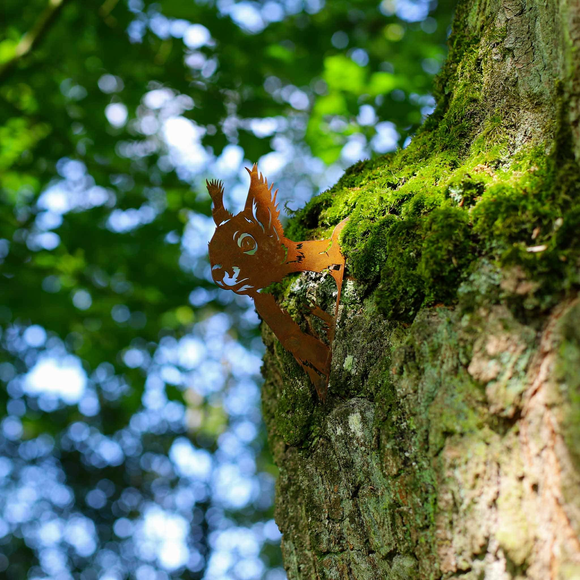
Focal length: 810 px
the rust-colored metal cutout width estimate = 107 mm.
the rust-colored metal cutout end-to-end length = 185 mm.
